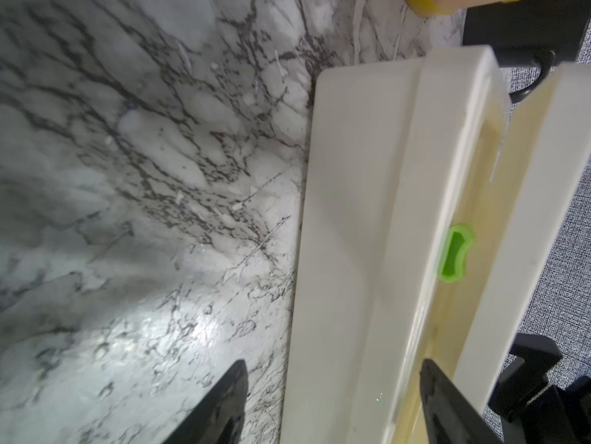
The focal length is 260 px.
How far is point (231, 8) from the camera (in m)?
0.089
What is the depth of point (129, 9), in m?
0.070
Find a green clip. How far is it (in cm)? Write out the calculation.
Pixel: (459, 240)
Edges: (447, 283), (464, 224)
Apparent size = sqrt((464 - 447)^2 + (283 - 224)^2) = 61 px
Actual size: about 2.3 cm
Depth = focal length * actual size / apparent size = 260 * 2.3 / 61 = 9.8 cm
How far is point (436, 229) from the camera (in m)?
0.092
